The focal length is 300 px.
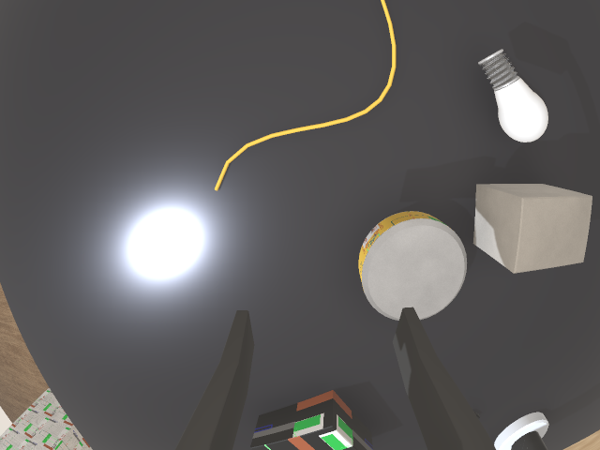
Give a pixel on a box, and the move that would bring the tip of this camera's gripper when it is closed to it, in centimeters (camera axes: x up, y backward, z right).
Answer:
(312, 427), offset (-15.1, -12.3, 0.1)

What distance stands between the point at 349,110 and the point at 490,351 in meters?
0.28

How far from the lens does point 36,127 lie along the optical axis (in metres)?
0.24

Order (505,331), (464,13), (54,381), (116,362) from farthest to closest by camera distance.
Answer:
1. (54,381)
2. (116,362)
3. (505,331)
4. (464,13)

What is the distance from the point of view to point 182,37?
21.3cm

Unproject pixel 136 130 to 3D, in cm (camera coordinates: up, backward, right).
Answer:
(8.6, -23.7, -14.9)

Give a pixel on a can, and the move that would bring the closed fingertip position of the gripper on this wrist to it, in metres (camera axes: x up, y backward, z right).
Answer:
[412, 264], offset (0.016, -0.084, 0.070)

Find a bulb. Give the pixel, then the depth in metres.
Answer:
(516, 100), 0.169 metres

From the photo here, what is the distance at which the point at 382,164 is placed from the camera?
22.6cm

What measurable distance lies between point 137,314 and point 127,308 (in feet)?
0.04

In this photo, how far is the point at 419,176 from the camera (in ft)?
0.74

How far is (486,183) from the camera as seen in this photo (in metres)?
0.22

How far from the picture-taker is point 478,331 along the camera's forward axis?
0.25m

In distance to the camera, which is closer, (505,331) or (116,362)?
(505,331)

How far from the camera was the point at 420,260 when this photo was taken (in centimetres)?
20.6

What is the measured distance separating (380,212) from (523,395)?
329mm

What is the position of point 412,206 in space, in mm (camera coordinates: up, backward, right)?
(15, -231, 91)

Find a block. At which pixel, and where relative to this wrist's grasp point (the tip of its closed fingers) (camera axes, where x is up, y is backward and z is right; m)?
(532, 225), offset (0.045, -0.033, 0.141)

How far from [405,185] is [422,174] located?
0.65 inches

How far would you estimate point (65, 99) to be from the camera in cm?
23.5
